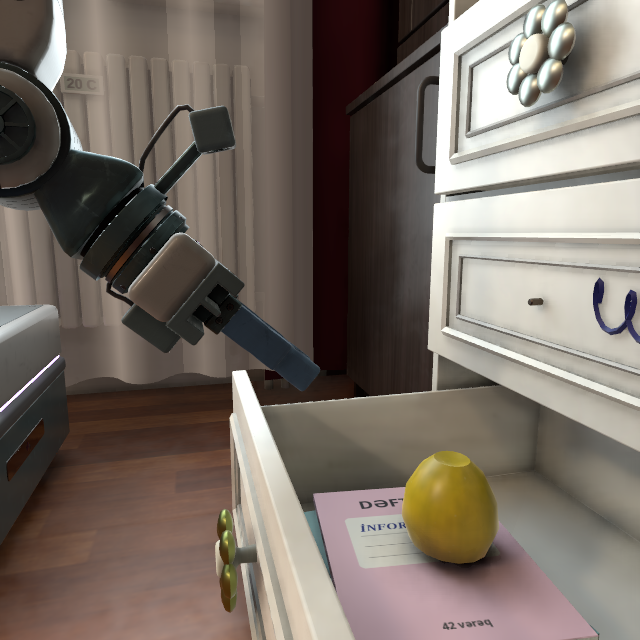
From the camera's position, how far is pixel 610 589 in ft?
1.428

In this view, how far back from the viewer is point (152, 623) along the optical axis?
45.3 cm

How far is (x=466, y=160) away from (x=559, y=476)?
1.348 feet

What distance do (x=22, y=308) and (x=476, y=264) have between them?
64.7 centimetres

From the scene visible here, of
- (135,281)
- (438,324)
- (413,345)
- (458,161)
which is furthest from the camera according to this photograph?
(413,345)

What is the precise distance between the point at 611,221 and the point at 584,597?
329 millimetres

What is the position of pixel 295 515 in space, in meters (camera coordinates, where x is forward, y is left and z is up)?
(0.261, 0.013, -0.106)

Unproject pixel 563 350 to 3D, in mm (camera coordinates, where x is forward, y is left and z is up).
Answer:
(370, -187, -23)

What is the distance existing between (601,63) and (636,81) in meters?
0.036

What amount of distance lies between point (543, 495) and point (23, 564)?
1.997ft

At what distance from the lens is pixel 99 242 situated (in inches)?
10.74

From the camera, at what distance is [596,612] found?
16.09 inches

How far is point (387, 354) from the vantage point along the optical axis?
838 millimetres

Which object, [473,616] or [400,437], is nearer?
[473,616]

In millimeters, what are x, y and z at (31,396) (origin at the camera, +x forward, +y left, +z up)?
(614, 368, -98)

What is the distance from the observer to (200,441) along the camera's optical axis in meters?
0.850

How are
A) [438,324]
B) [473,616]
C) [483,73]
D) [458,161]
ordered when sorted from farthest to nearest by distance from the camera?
1. [438,324]
2. [458,161]
3. [483,73]
4. [473,616]

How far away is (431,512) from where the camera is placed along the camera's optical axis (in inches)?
14.95

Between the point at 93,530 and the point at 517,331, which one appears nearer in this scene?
the point at 517,331

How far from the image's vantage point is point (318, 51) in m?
1.023

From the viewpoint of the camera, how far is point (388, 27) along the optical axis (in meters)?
1.068

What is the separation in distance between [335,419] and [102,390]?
755 mm

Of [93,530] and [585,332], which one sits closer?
[585,332]
